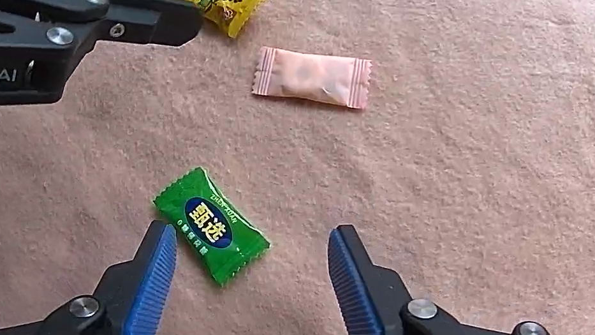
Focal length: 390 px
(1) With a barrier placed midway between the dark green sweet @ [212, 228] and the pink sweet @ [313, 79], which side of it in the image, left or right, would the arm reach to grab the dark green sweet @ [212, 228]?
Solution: left
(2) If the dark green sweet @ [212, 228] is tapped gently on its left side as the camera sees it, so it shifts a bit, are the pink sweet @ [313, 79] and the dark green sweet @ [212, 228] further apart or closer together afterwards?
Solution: closer together
